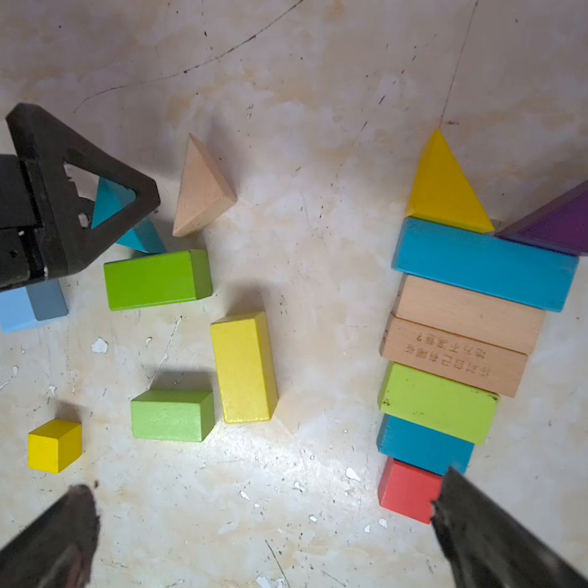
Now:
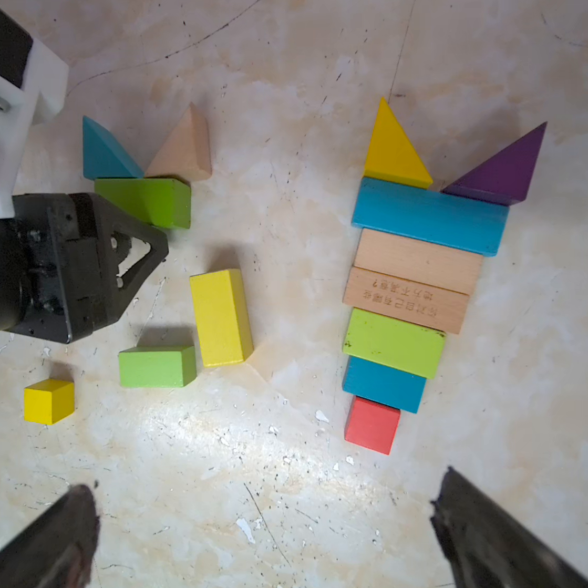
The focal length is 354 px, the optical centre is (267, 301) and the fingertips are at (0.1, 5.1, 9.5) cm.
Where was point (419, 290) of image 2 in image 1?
[470, 347]
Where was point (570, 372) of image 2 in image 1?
out of view
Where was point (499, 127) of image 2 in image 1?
[567, 163]
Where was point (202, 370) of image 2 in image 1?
[222, 419]
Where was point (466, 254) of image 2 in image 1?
[526, 308]
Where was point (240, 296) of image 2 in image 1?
[266, 345]
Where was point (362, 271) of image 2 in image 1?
[405, 323]
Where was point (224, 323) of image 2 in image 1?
[248, 374]
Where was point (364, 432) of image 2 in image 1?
[401, 498]
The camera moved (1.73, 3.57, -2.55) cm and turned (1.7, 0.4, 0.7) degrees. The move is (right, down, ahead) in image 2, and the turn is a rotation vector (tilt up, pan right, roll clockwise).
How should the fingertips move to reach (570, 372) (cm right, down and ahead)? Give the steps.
In image 1: out of view, so can't triangulate
Depth ≈ 22.9 cm
Right of the camera ≈ 19.6 cm
Down from the camera ≈ 4.3 cm
Offset = (right, down, depth) - fingertips = (19.6, 4.3, 22.9) - (0.1, 5.1, 9.5) = (19.5, -0.8, 13.4) cm
Between the fingers? no
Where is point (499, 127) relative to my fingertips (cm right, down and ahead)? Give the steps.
In image 1: (567, 163)
Lens distortion: small
Corrected for the turn = (567, 163) rotated by (-1.7, -0.4, -0.7) degrees = (558, 172)
Shift in x = 558 - 499 = 59 px
Pixels from centre = 558 - 267 = 291 px
Depth = (focal length · move right - pixels from centre · move ahead) / shift = (354 · 1.73 - 291 · (-2.55)) / 59 = (612.42 - (-742.05)) / 59 = 1354.47 / 59 = 23.0 cm
Right of the camera ≈ 15.2 cm
Down from the camera ≈ -10.5 cm
Offset = (right, down, depth) - fingertips = (15.2, -10.5, 23.0) - (0.1, 5.1, 9.5) = (15.1, -15.6, 13.5) cm
Between the fingers? no
